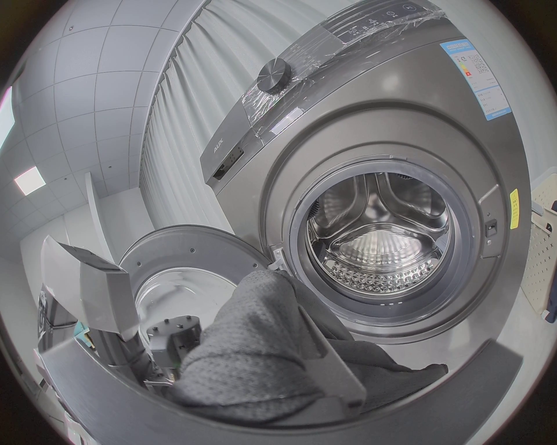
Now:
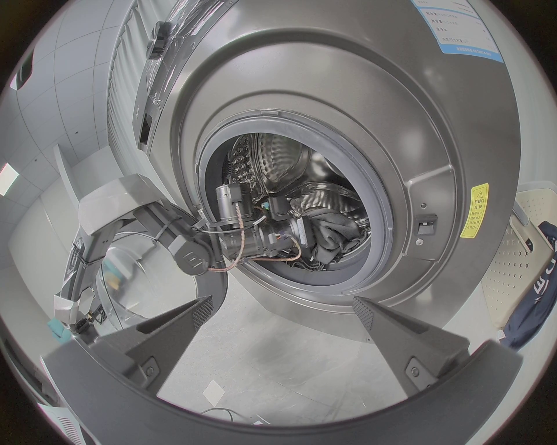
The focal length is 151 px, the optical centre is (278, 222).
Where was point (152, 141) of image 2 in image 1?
[230, 178]
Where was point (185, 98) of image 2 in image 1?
[302, 136]
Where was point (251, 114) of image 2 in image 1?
[381, 158]
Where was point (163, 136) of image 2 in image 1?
[256, 172]
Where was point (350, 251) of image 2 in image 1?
[425, 278]
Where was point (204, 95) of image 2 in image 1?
[327, 137]
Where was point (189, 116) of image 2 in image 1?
[300, 154]
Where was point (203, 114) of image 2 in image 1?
[320, 154]
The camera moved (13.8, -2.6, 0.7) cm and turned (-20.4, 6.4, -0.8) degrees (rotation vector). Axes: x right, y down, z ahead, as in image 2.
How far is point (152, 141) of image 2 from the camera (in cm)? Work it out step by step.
Same point in image 1: (230, 178)
Lens distortion: too large to triangulate
Depth: about 23.6 cm
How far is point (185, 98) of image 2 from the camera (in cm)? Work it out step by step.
Same point in image 1: (302, 136)
Lens distortion: too large to triangulate
Depth: about 14.0 cm
